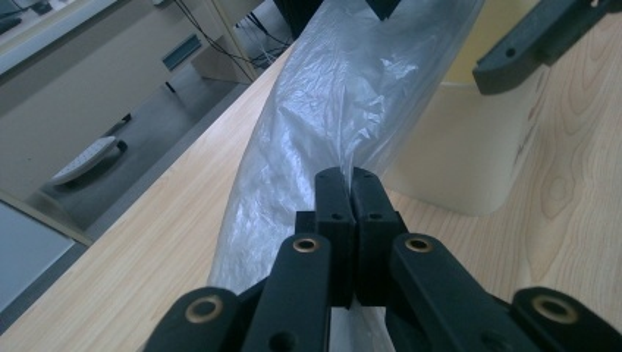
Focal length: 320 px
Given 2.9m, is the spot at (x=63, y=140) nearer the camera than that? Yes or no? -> Yes.
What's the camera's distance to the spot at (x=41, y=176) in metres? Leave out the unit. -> 1.21
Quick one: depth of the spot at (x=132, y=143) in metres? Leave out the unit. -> 1.85
